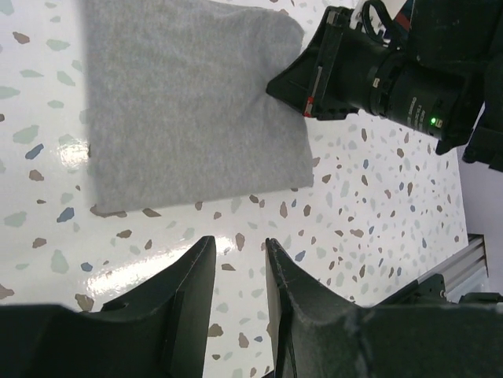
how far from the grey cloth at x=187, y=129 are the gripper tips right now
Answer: 8.2 inches in a straight line.
